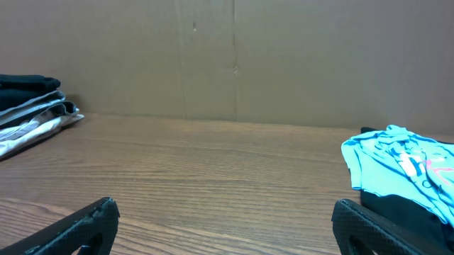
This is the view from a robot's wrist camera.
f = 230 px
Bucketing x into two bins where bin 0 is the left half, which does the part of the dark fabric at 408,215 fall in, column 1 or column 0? column 1
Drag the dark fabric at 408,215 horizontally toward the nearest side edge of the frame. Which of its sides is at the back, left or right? left
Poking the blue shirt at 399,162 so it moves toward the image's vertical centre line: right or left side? right
